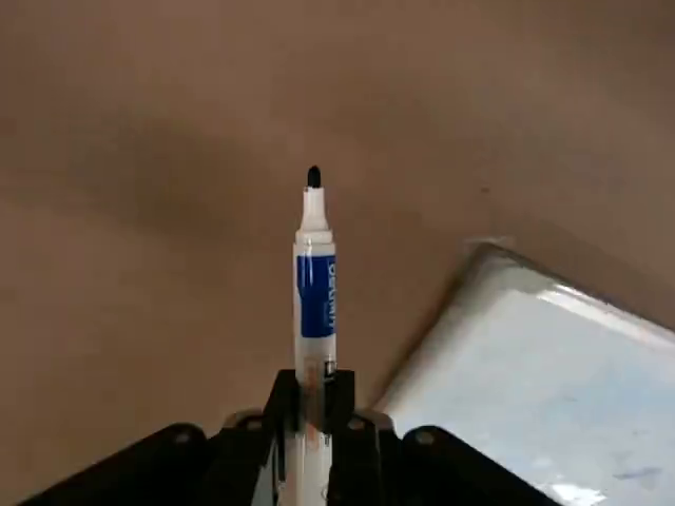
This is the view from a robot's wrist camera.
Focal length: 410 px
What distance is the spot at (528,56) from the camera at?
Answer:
20.6 cm
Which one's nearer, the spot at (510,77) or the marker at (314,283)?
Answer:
The marker at (314,283)
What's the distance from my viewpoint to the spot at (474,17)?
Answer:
19.6 cm
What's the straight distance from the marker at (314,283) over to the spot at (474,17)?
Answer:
15.7 cm
